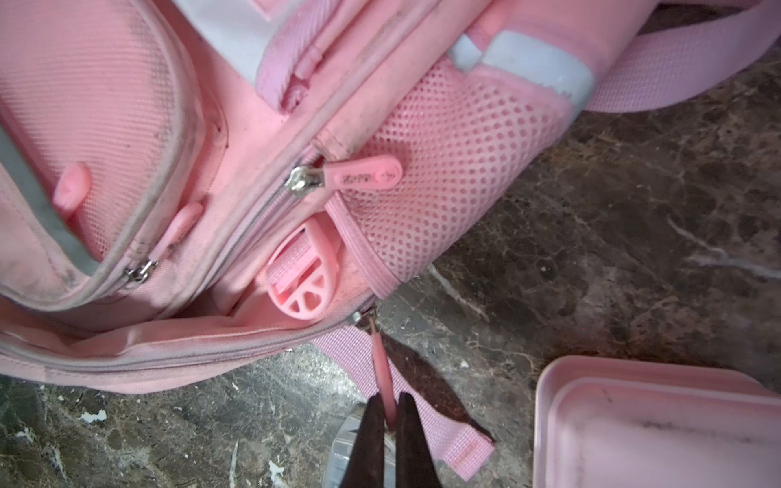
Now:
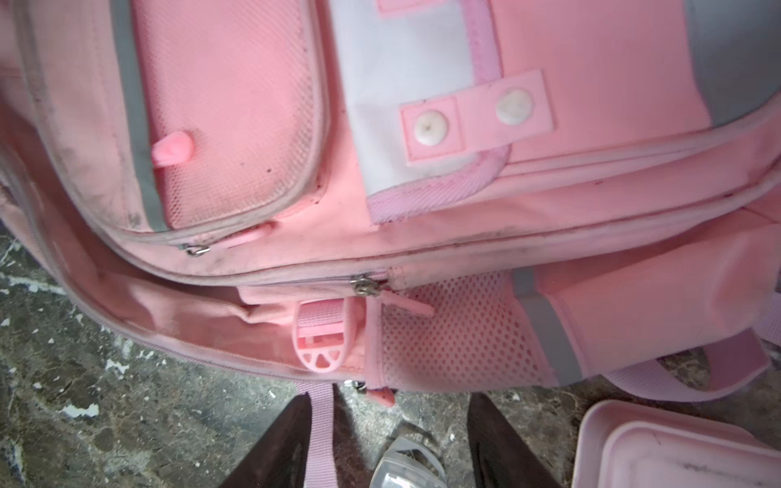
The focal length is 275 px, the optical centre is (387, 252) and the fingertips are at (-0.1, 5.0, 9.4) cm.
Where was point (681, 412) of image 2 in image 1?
[658, 360]
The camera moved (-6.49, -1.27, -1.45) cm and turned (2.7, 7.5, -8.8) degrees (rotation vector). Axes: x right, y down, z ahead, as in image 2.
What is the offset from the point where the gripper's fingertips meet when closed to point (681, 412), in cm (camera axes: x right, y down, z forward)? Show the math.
In image 1: (658, 360)
Lens distortion: small
Corrected for the turn = (658, 360) rotated by (-2.7, -7.5, 8.8) degrees = (582, 397)
Shift in x = 582 - 681 = -99 px
Pixels from centre = 582 - 387 = 195 px
Depth = (focal length * move right - pixels from centre * move ahead) / shift = (275 * (-6.49) - 195 * (-1.45)) / (-99) = (-1784.75 - (-282.75)) / (-99) = -1502 / (-99) = 15.2 cm
Right of the camera ~ 16.4 cm
Down from the camera ~ 8.3 cm
Offset = (right, down, depth) - fingertips = (16.4, 8.3, 15.2) - (-0.1, 5.0, 9.4) = (16.5, 3.3, 5.8) cm
Between the fingers? no
